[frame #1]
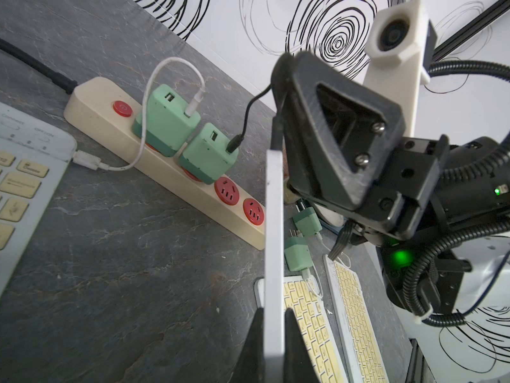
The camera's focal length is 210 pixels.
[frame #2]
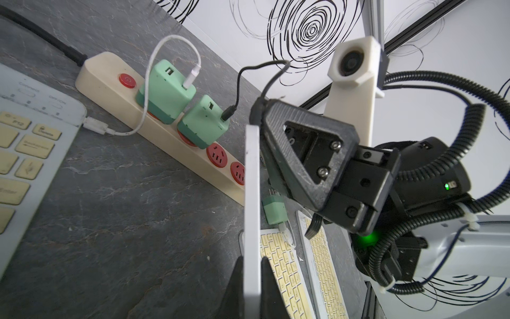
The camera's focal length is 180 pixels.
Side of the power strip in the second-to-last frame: left.
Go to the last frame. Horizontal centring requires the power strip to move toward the right.
